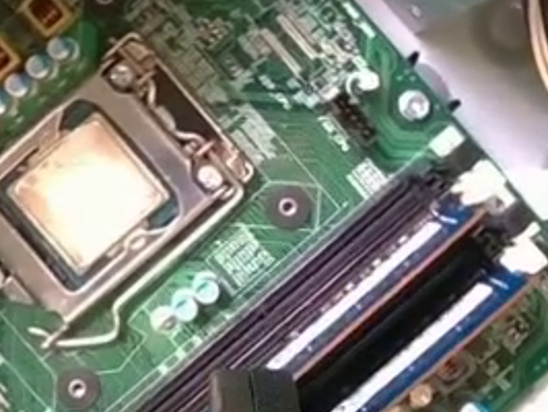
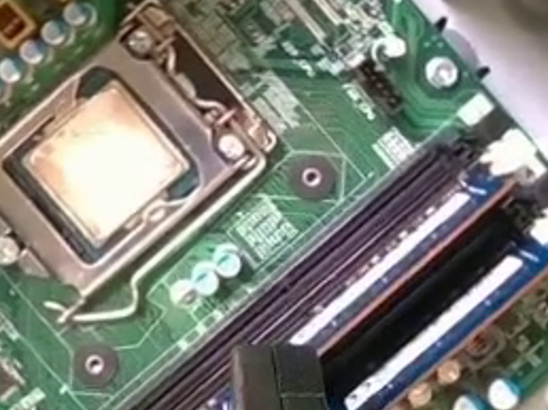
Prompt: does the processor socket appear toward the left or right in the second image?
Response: Left

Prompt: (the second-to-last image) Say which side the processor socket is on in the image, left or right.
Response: Left

